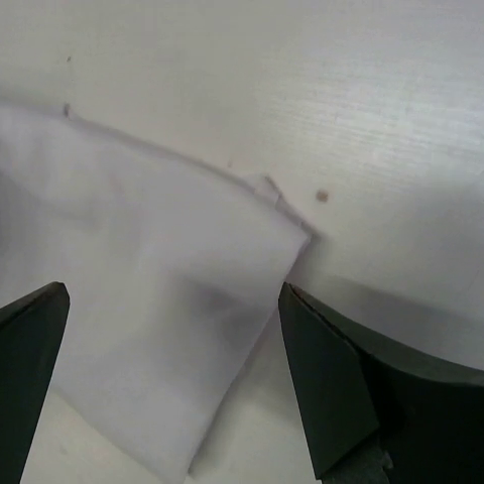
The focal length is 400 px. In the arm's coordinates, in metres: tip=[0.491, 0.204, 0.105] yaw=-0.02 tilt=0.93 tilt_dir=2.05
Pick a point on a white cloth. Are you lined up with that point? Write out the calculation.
White cloth: pixel (172, 259)
Going straight down, the gripper lands at: (262, 264)
Offset right in the picture ≈ -0.061 m
Offset up in the picture ≈ -0.002 m
Picture right, in the arm's axes = (cos(yaw), sin(yaw)) = (cos(-0.02), sin(-0.02)) = (1.000, -0.020)
Picture up, in the arm's axes = (-sin(yaw), cos(yaw)) = (0.020, 1.000)
Move = offset right × picture right + offset up × picture up = -0.061 × (1.000, -0.020) + (-0.002) × (0.020, 1.000) = (-0.061, -0.001) m
New position = tip + move = (0.491, 0.204) + (-0.061, -0.001) = (0.430, 0.203) m
Length of the move = √((-0.061)² + (-0.001)²) = 0.061 m
Lined up (within 0.02 m)? 0.061 ≥ 0.02, so no
